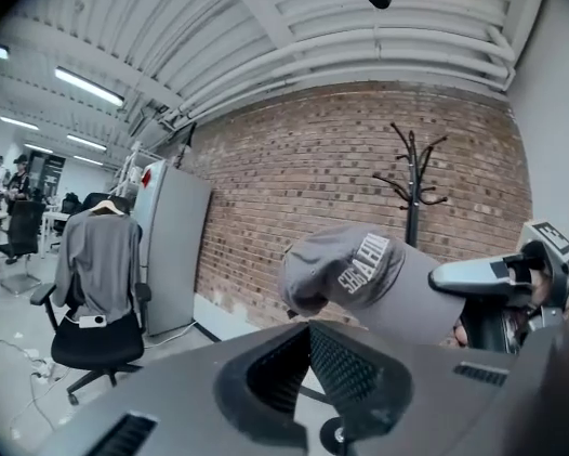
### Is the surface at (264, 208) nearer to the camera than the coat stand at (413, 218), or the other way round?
The coat stand at (413, 218).

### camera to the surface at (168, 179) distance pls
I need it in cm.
Around 123.9 cm.

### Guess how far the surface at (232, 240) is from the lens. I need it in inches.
Around 57.8 in.

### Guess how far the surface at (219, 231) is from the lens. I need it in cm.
Around 157.4 cm.

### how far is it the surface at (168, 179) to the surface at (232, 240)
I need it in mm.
Around 764 mm.

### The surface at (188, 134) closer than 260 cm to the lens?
Yes.

